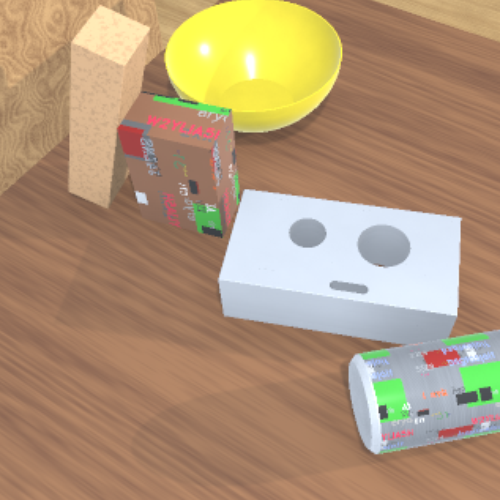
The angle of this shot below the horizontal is 54 deg.
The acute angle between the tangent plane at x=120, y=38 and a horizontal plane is 18 deg.
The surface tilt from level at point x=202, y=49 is 56 deg.
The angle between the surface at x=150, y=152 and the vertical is 0 deg.
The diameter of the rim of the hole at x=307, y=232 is 1 inch.
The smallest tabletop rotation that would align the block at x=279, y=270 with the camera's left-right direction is 12 deg.
